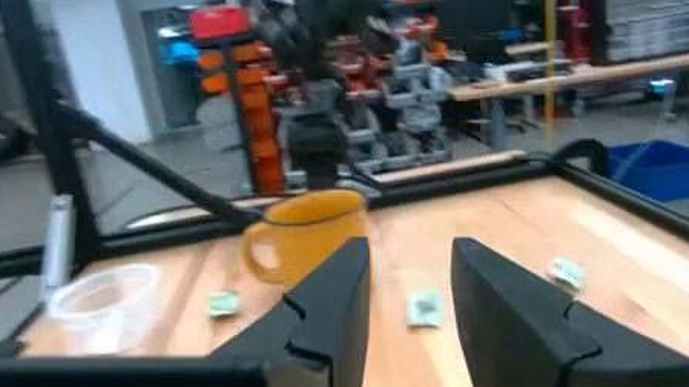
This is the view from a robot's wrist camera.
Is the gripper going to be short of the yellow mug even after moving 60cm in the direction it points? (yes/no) No
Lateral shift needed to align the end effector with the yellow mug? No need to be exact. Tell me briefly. Looks like 6cm left.
